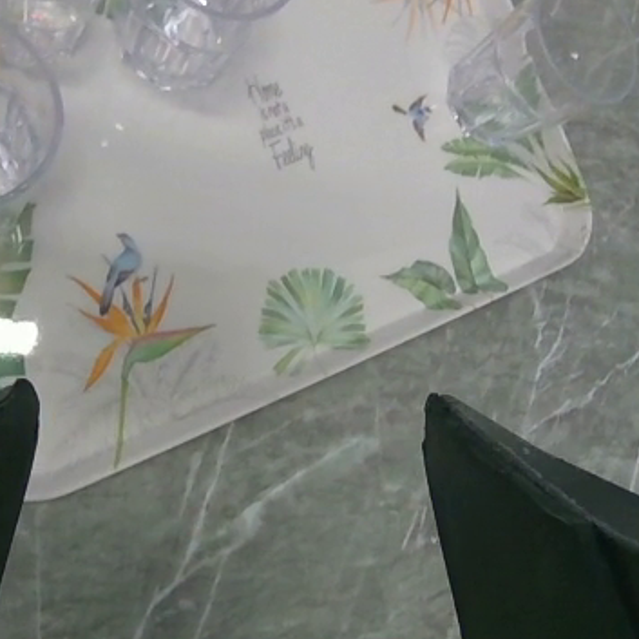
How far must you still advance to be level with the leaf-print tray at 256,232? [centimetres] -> 21.7 cm
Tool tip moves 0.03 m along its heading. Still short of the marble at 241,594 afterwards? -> yep
